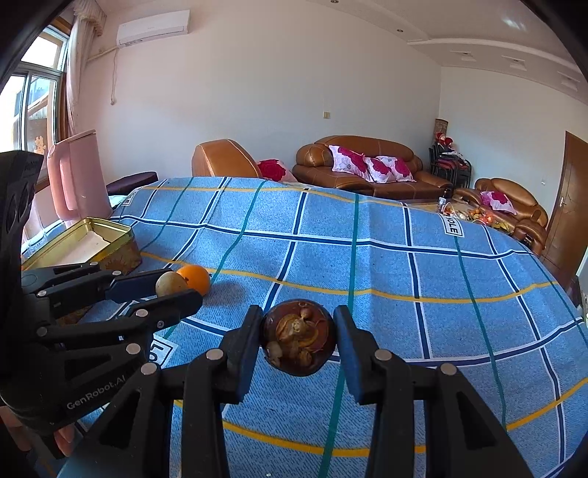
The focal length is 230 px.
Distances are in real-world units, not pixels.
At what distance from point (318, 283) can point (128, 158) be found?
262.1 cm

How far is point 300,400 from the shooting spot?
0.444 feet

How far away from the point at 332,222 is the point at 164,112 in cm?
247.2

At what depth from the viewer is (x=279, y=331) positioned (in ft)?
0.331

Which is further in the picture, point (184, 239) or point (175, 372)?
point (184, 239)

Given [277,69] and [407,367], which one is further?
[277,69]

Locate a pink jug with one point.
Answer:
(79,173)

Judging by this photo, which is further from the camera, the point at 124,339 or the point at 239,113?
the point at 239,113

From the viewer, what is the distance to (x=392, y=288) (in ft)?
0.764

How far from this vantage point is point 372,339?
89mm

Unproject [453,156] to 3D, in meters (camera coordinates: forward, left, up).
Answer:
(2.704, -2.487, 1.538)

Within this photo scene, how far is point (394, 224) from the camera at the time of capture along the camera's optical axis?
292 millimetres

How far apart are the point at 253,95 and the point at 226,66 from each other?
483 mm

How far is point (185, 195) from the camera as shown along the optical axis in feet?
1.208

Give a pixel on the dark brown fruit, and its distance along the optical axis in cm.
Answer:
(300, 337), 9.8 cm

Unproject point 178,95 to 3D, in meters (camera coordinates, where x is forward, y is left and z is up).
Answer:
(1.680, 1.233, 1.645)

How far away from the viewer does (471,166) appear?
2782 mm

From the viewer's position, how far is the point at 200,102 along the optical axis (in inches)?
72.22

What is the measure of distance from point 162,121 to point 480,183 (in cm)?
426.2

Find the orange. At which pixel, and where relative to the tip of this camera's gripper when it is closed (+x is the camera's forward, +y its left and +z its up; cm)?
(194, 279), offset (7.8, 10.3, 1.0)

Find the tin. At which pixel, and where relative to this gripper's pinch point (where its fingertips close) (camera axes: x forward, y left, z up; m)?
(110, 235), offset (0.158, 0.318, 0.066)
